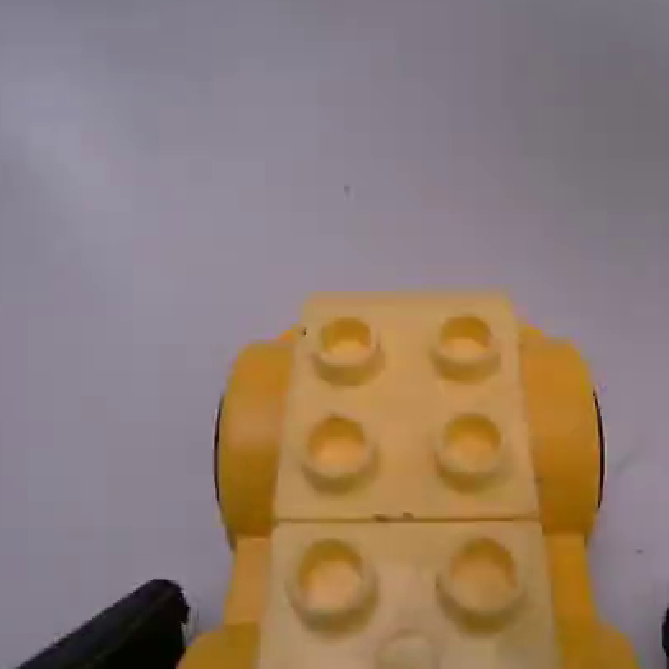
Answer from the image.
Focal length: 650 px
Quick sanity check: is the block near 410,645 closer than 0.07 m to the end effector tips? (Y/N) Answer: Y
